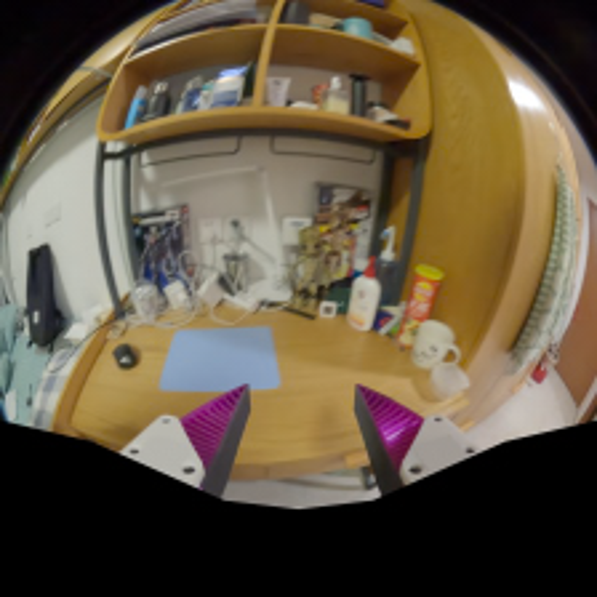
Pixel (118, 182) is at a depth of 54 cm.
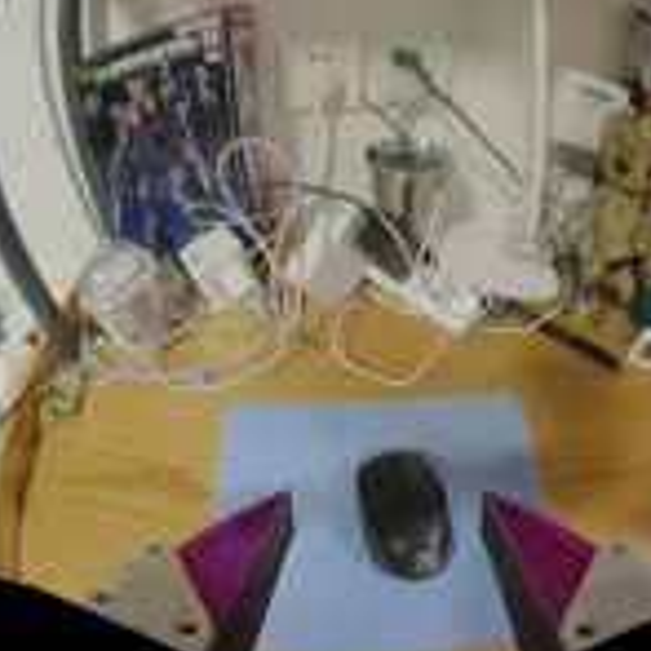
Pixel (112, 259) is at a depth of 35 cm.
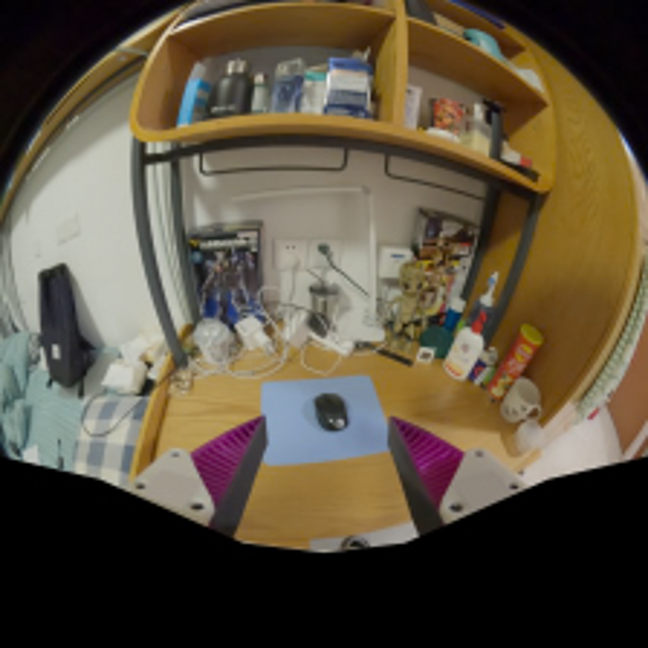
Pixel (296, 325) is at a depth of 63 cm.
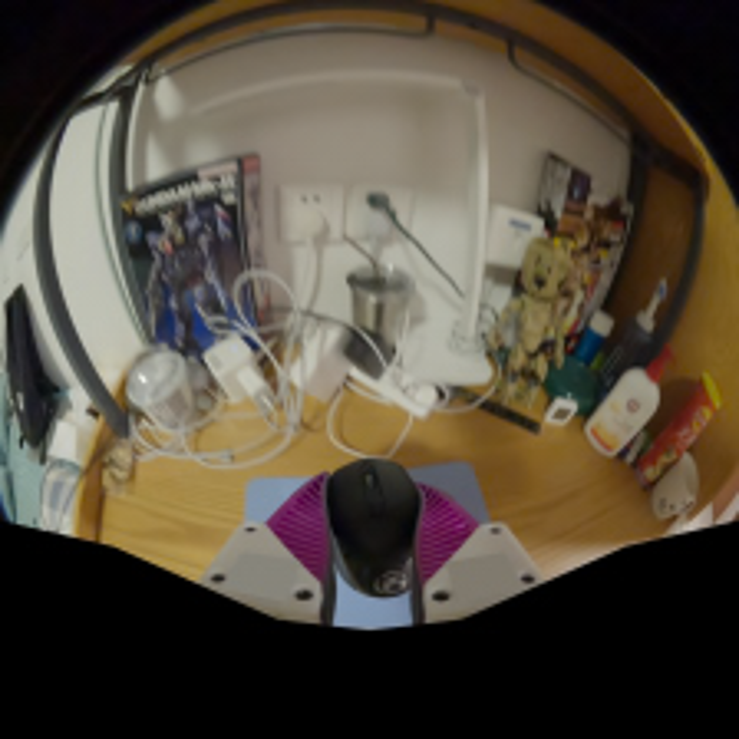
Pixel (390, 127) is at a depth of 27 cm.
